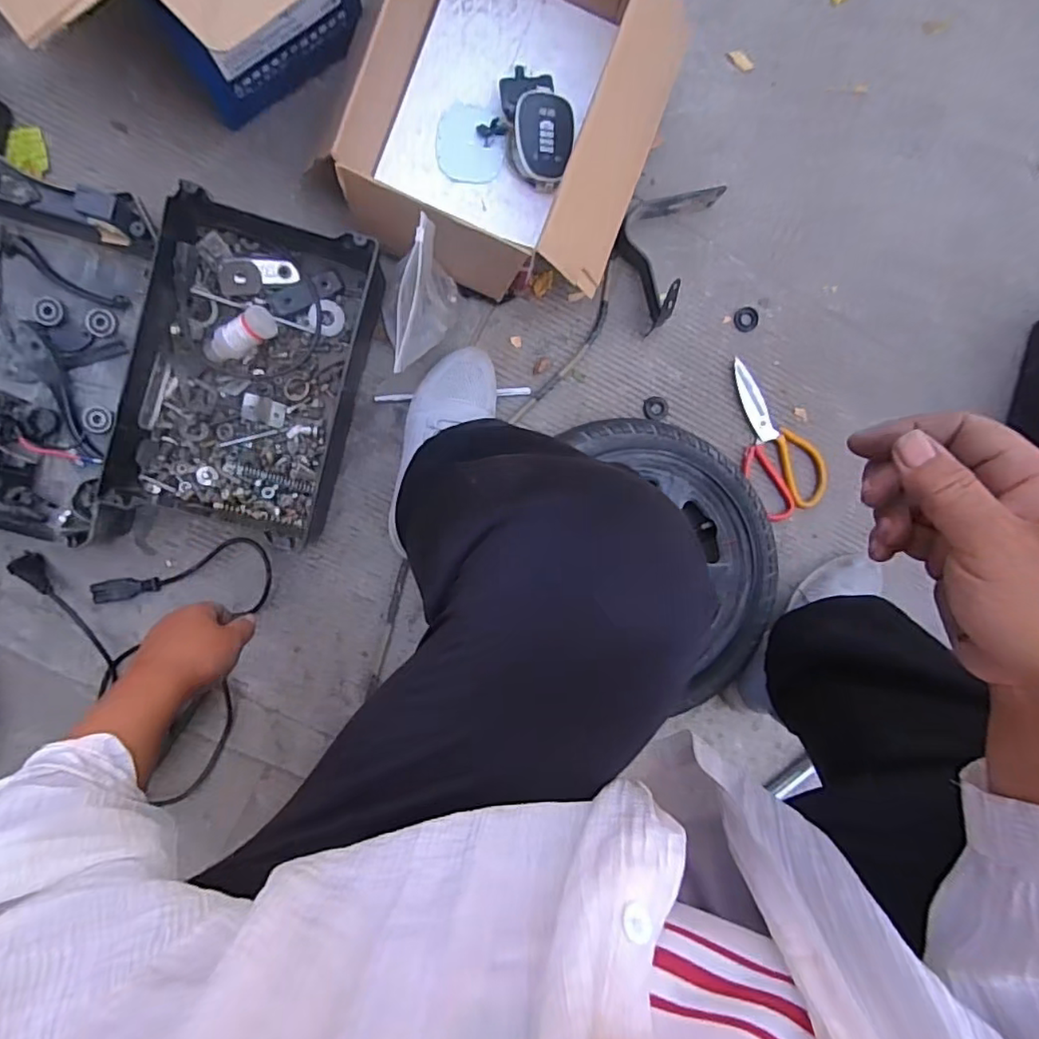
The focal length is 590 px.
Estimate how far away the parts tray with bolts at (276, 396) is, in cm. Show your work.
Edges: (200, 186), (125, 511)
Physical size ≈ 36.4 cm
Size in pixels = √((200 - 125)² + (511 - 186)²) = 334 px
Depth = focal length · physical size / size in pixels = 590 · 36.4 / 334 = 64.3 cm
